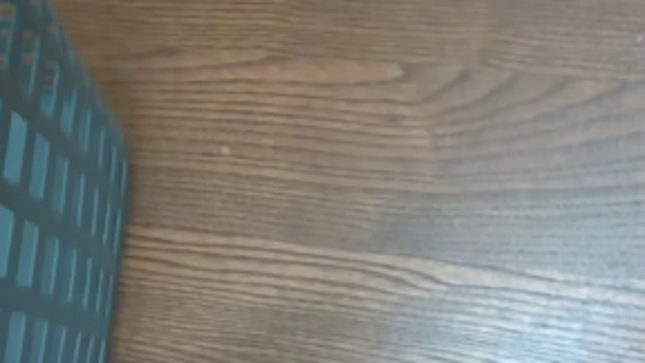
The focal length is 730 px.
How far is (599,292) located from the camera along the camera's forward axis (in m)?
0.418

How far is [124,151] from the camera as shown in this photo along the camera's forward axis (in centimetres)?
44.1

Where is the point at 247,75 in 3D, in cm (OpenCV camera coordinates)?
(-5.0, -6.8, 48.0)

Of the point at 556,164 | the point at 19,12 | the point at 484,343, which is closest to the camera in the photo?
the point at 19,12

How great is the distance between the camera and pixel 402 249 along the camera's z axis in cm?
43.6

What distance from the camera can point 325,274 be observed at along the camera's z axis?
0.435m

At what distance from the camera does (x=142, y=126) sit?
47.6 cm

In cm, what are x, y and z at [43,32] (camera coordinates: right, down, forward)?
(-12.1, -6.4, 31.5)

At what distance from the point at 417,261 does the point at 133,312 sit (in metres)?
0.176

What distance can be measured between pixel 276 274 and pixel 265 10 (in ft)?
0.585

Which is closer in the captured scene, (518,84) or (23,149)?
(23,149)

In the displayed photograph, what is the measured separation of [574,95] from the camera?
1.496 feet

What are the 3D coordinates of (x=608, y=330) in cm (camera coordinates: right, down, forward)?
(16.0, 8.4, 41.1)

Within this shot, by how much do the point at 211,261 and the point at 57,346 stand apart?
126 mm

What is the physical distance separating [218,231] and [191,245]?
1.9cm

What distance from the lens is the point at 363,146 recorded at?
0.458 m

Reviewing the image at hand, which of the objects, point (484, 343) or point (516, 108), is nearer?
point (484, 343)

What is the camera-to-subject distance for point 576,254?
426 millimetres

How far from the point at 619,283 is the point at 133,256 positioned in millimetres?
289

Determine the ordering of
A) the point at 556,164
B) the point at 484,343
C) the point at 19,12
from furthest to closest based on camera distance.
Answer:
1. the point at 556,164
2. the point at 484,343
3. the point at 19,12

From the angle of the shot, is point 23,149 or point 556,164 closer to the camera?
point 23,149

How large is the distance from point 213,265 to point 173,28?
0.548ft

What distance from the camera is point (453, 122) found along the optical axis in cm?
45.7
